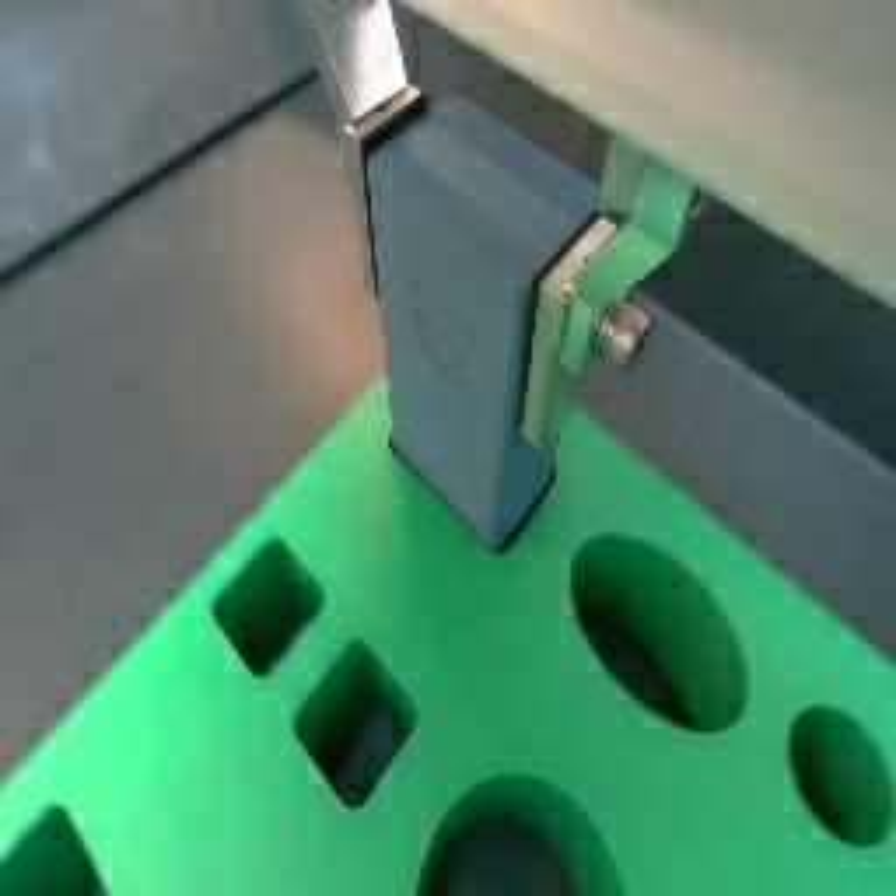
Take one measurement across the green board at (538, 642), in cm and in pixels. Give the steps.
Physical size ≈ 21.8 cm
Endpoints: (138, 642), (859, 642)
Apparent size = 859 - 138 = 721 px
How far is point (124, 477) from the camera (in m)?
0.25
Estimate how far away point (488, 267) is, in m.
0.12
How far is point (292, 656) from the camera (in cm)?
16.3
